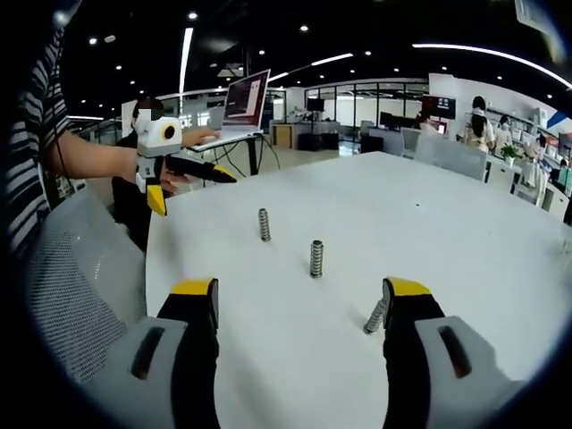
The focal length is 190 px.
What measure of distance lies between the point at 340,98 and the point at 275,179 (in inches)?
228.50

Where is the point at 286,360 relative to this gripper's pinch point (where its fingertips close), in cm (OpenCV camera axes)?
(-1.1, 9.2, 1.5)

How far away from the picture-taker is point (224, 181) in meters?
0.320

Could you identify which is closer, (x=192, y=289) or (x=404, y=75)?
(x=192, y=289)

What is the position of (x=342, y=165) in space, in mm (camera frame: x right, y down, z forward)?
(253, -206, 942)

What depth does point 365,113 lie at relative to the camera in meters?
5.025

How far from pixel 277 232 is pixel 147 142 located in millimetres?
294

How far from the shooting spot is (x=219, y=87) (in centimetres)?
476.8

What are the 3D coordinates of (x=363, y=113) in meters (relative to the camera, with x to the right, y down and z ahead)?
(2.139, -2.820, 5.075)

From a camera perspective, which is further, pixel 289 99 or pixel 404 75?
pixel 289 99

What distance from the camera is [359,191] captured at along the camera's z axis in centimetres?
60.1

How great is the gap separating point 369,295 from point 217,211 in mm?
399

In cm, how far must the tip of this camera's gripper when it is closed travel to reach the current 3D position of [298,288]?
12.4

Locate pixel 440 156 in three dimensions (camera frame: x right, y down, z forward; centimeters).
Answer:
(100.7, -33.6, 98.6)

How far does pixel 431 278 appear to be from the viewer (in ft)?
0.739

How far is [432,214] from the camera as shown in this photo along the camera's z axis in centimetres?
43.1

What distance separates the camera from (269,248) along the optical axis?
0.326 metres

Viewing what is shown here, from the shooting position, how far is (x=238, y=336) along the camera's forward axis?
0.543 ft

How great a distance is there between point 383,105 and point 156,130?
19.862ft

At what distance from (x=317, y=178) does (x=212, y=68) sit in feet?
17.860

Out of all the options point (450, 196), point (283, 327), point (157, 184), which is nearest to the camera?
point (283, 327)

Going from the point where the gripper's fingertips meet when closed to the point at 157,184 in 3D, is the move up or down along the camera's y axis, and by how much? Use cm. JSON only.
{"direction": "up", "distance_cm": 9.2}

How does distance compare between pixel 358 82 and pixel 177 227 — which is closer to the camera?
pixel 177 227

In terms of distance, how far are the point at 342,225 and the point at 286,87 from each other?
654.5 centimetres

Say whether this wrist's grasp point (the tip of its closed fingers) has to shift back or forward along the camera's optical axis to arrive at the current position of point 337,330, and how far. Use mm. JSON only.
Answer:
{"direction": "forward", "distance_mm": 49}

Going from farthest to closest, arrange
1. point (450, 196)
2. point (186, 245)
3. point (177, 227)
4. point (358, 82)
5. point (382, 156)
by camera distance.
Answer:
point (358, 82) > point (382, 156) > point (450, 196) > point (177, 227) > point (186, 245)

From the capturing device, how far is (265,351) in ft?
0.493
